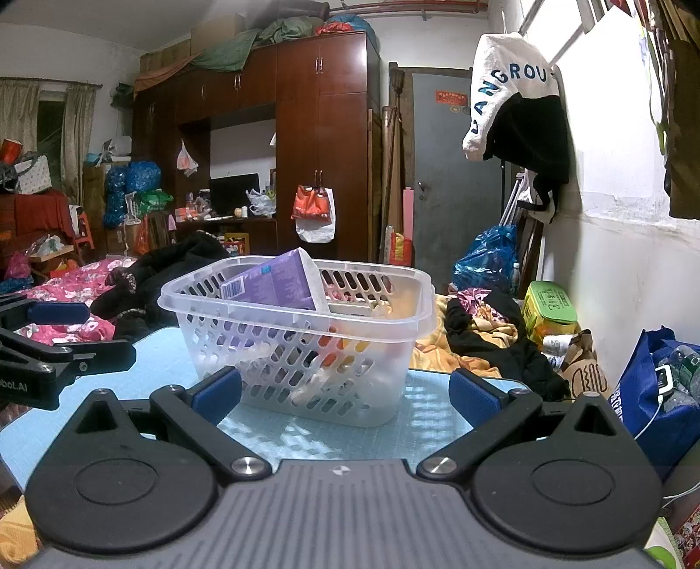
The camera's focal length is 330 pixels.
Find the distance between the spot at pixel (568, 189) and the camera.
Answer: 3.5 feet
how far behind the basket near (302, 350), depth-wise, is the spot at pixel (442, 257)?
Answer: 7.7 feet
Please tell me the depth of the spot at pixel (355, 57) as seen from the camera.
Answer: 6.7 feet
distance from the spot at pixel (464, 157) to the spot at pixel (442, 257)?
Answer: 2.8 feet
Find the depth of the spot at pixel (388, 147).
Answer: 8.3 feet
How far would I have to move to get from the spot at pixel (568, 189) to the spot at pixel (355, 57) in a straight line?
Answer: 6.2 feet
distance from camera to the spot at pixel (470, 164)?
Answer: 7.8 feet
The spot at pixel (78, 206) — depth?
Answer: 8.1 feet
